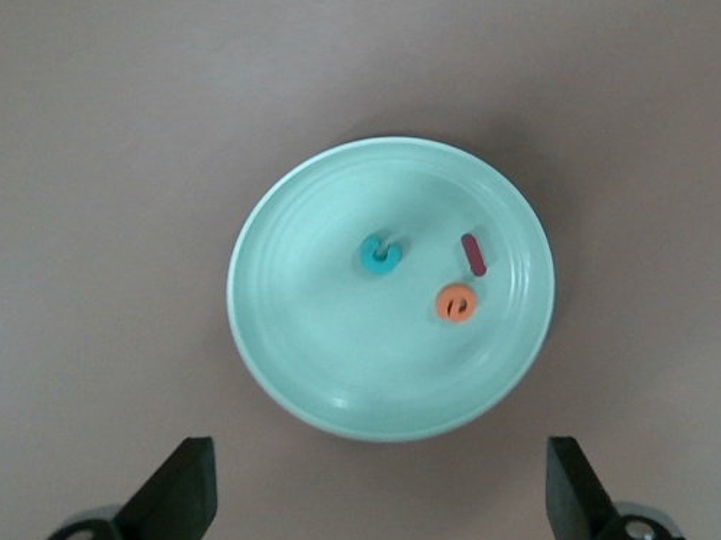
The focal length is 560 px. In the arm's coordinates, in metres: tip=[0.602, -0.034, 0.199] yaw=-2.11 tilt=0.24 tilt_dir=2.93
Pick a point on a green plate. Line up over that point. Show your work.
Green plate: pixel (284, 377)
Spot straight below the gripper: (376, 243)
Gap right in the picture ≈ -0.062 m
Gap up in the picture ≈ -0.084 m
Picture right, in the arm's axes = (cos(yaw), sin(yaw)) = (cos(-2.11), sin(-2.11)) = (-0.513, -0.858)
Picture up, in the arm's axes = (-sin(yaw), cos(yaw)) = (0.858, -0.513)
Move = gap right * picture right + gap up * picture up = -0.062 * (-0.513, -0.858) + (-0.084) * (0.858, -0.513) = (-0.040, 0.096) m
Target = tip + move = (0.602, -0.034) + (-0.040, 0.096) = (0.562, 0.062) m
Length of the move = sqrt((-0.040)^2 + 0.096^2) = 0.104 m
Already lined up (within 0.02 m)? 0.104 >= 0.02, so no
